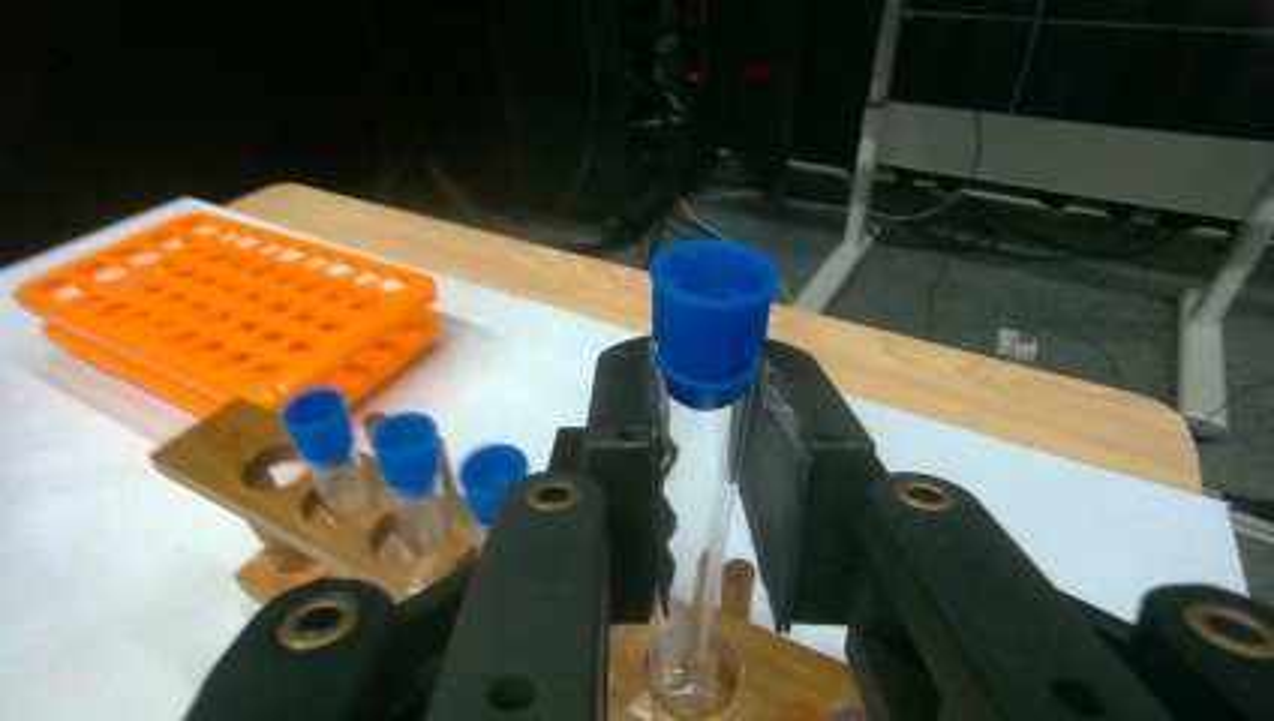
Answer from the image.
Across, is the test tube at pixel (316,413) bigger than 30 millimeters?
no
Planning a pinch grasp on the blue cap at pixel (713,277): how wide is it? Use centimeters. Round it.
1 centimeter
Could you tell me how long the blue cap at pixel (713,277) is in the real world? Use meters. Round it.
0.02 meters
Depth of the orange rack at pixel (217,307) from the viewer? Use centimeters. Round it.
37 centimeters
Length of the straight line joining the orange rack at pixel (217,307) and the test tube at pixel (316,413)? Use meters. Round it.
0.24 meters
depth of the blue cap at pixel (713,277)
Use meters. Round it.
0.07 meters
